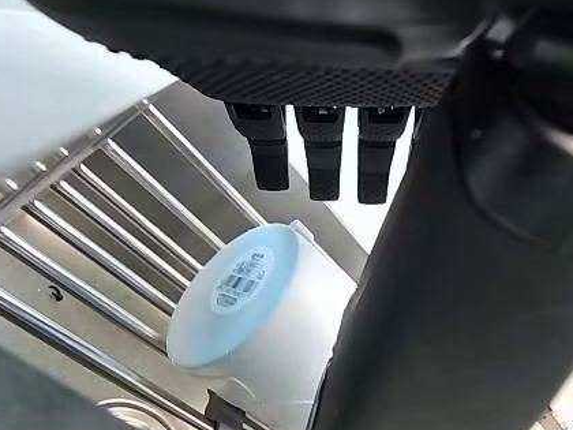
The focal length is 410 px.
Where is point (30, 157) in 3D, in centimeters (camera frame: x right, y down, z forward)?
(-5.7, -1.3, 10.3)

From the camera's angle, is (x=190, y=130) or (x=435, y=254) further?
(x=190, y=130)

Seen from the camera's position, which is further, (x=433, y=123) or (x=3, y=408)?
(x=3, y=408)

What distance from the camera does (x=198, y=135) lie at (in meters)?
0.365

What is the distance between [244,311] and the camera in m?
0.182

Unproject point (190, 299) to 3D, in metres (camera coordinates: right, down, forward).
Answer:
(-0.048, 0.043, 0.219)

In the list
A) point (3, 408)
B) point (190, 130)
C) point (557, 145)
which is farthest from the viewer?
point (190, 130)

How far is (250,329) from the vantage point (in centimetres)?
17.1

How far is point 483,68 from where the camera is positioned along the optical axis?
4.6cm

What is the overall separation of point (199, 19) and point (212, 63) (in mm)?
17

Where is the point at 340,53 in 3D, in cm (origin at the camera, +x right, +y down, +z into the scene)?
(0.7, -2.1, 5.3)

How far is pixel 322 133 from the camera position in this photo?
133 millimetres

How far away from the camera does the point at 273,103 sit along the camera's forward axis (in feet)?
0.275

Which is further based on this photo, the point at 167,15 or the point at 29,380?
the point at 29,380

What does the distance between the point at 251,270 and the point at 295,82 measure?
0.453 feet

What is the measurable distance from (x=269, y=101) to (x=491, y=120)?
0.049m

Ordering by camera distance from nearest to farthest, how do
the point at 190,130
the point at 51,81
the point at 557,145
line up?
the point at 557,145
the point at 51,81
the point at 190,130

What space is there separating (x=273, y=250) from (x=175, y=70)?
0.135 metres

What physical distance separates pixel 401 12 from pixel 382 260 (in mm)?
32

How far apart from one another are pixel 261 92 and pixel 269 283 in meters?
0.118

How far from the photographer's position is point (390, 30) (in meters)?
0.048

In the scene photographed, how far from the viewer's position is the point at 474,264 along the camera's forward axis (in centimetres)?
4.8

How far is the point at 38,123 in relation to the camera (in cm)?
11.5
